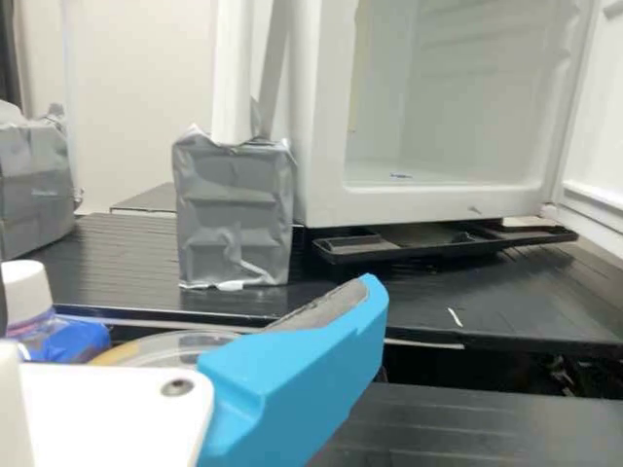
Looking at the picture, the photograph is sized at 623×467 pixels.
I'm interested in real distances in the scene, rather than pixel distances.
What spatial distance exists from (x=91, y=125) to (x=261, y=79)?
2.526ft

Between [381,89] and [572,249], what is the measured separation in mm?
363

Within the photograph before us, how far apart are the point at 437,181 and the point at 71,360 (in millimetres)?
381

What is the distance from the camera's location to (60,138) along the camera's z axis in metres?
0.42

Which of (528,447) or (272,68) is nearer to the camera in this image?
(528,447)

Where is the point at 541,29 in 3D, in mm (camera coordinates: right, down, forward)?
(256, -231, 486)

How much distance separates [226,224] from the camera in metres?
0.33

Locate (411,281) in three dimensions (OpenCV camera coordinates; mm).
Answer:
(84, 42, 370)

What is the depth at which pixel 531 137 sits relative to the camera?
0.50 metres

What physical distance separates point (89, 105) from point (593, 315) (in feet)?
3.55

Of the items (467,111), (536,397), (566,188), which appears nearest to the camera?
(536,397)

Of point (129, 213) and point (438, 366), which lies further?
point (129, 213)

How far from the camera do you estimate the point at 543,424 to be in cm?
19.5

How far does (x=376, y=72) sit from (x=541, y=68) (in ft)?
0.82

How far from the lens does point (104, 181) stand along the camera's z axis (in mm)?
1058

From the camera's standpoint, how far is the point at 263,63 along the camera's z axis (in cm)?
42.2

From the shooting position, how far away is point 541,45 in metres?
0.49

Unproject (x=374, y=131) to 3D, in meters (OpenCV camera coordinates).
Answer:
(0.096, -0.167, 0.695)

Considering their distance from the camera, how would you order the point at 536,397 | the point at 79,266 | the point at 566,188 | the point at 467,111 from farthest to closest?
the point at 467,111 → the point at 566,188 → the point at 79,266 → the point at 536,397

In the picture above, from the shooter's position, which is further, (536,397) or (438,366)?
(438,366)

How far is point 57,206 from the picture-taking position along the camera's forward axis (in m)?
0.42

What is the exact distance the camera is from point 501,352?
0.29 m

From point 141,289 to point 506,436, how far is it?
0.869 feet
